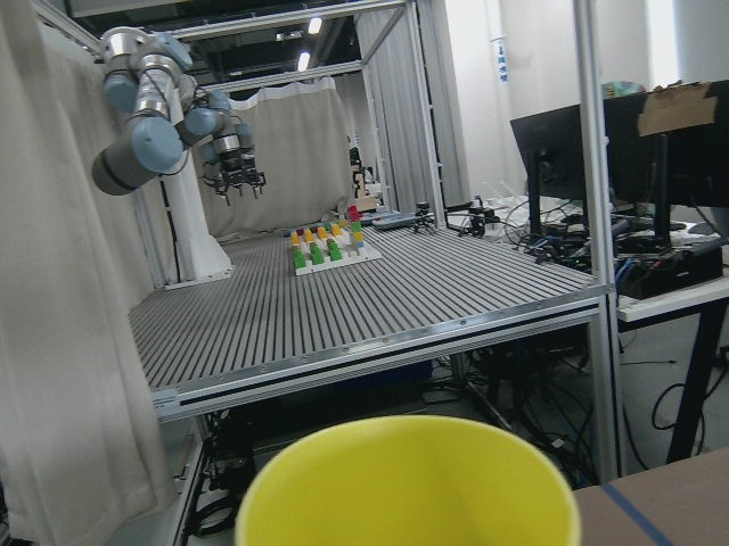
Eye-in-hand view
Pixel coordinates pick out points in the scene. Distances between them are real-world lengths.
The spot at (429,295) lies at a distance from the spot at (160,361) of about 0.6 metres.
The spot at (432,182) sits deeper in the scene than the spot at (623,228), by 0.9 metres.
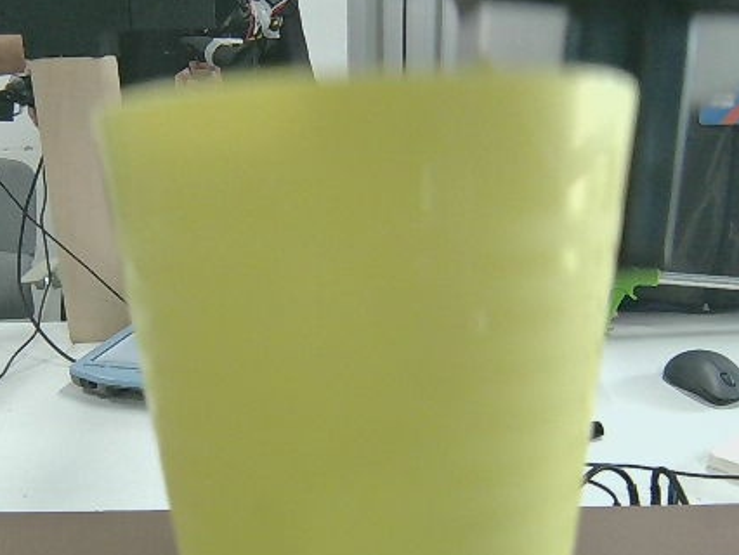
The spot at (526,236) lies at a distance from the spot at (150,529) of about 0.5 metres.
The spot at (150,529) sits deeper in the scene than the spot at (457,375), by 0.4 metres.
